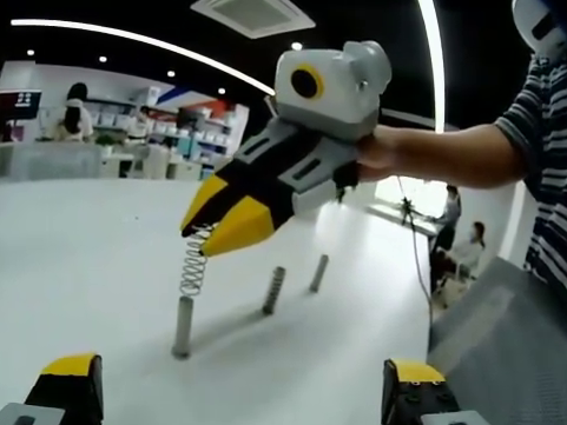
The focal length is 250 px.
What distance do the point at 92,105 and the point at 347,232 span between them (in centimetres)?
498.0

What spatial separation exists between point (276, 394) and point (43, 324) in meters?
0.222

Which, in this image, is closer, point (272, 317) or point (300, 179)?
point (300, 179)

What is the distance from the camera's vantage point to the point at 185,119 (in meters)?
3.768

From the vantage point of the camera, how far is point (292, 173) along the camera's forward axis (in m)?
0.167

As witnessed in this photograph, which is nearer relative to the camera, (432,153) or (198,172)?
(432,153)

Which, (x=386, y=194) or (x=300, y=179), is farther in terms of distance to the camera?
(x=386, y=194)

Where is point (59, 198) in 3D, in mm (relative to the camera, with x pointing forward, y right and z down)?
(483, -608, -65)

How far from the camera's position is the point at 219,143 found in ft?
18.045

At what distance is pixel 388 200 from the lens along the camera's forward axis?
434.8cm

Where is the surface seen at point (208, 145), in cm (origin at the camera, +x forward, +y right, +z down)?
(532.8, -165.3, -155.5)

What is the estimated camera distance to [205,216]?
16.4cm

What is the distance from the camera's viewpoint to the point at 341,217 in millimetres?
1270

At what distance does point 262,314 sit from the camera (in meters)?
0.272

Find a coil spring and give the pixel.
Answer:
[195, 264]

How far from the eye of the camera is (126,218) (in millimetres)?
468

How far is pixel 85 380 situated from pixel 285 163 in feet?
0.592

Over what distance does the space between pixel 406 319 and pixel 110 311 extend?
1.355ft
